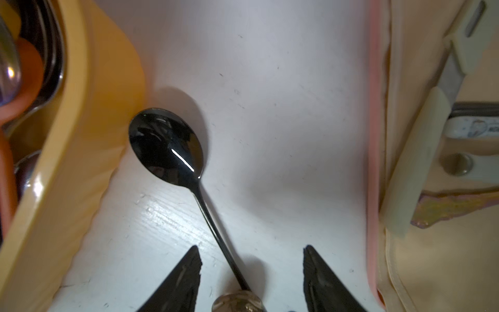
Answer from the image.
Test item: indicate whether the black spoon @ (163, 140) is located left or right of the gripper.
left
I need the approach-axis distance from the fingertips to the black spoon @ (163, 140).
3.7 cm
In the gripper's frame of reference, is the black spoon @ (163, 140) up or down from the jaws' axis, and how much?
4.8 cm up
